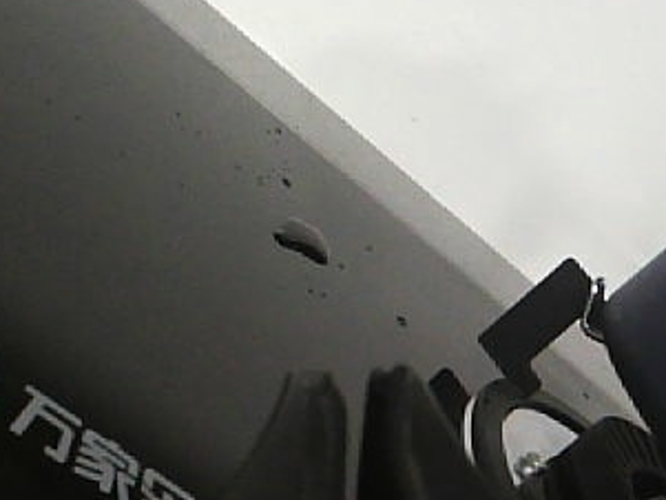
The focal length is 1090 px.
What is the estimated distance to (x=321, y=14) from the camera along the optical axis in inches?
22.36

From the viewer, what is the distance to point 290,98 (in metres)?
0.55

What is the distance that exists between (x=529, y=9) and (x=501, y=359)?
21.9 cm

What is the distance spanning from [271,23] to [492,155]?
0.14 meters

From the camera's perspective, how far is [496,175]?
615 mm

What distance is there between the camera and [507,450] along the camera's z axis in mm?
395

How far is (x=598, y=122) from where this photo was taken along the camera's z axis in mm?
601

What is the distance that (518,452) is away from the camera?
15.82 inches

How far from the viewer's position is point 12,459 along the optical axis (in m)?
0.23

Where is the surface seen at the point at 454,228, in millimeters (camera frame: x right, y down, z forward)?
(66, -11, 594)

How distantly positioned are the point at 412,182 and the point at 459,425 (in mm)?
225

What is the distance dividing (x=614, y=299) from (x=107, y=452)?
0.19 meters

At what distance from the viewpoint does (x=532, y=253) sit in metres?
0.64

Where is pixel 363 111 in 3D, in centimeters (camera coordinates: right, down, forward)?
(1.7, -7.6, 59.5)

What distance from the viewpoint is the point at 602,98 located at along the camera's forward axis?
594 millimetres

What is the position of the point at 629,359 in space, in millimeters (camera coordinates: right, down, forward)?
(93, 34, 346)
